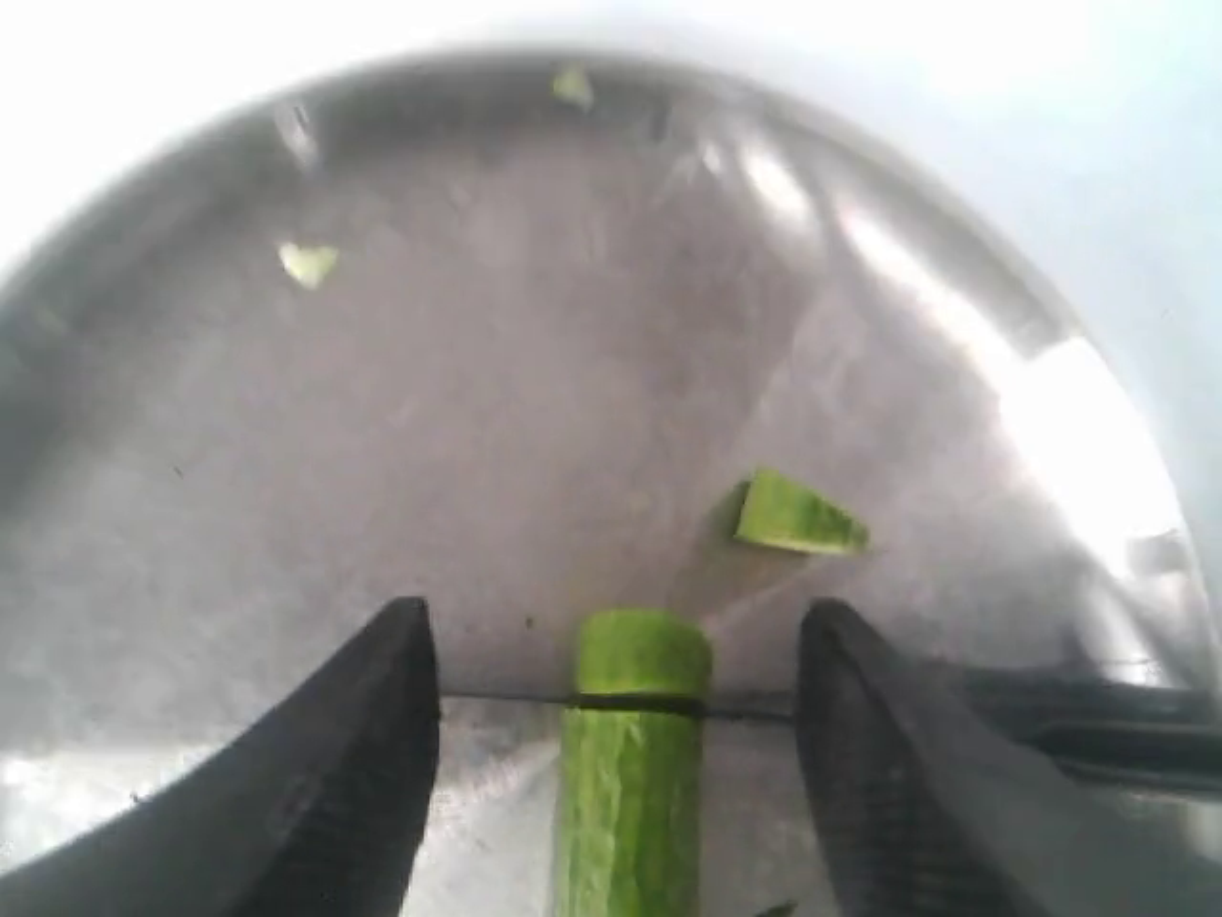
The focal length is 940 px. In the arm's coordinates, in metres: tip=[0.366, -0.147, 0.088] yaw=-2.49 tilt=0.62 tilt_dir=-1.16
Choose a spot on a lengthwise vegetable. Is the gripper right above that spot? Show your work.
Lengthwise vegetable: at (631, 784)
Where the gripper would land: (557, 659)
Gap right in the image ~ 0.010 m
Gap up in the image ~ -0.020 m
Image right, in the arm's axes = (cos(yaw), sin(yaw)) = (cos(-2.49), sin(-2.49)) = (-0.795, -0.606)
Image up, in the arm's axes = (-sin(yaw), cos(yaw)) = (0.606, -0.795)
Move = gap right * image right + gap up * image up = 0.010 * (-0.795, -0.606) + (-0.020) * (0.606, -0.795) = (-0.020, 0.010) m
New position = tip + move = (0.366, -0.147) + (-0.020, 0.010) = (0.346, -0.137) m
Length of the move = sqrt((-0.020)**2 + 0.010**2) = 0.022 m
Lined up (within 0.02 m)? 0.022 >= 0.02, so no
